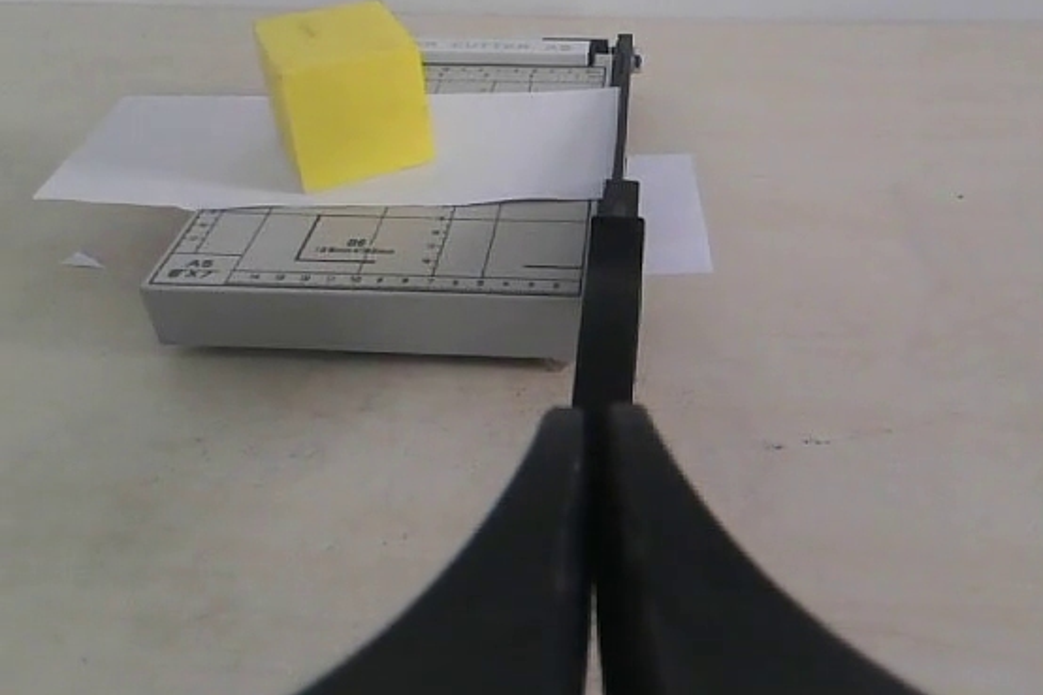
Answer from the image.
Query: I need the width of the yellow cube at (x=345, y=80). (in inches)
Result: 2.6 in
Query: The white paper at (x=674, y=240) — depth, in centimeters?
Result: 45.1 cm
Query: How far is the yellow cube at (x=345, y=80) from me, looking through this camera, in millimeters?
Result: 400 mm
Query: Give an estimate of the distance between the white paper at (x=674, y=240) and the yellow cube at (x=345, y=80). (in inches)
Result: 6.7 in
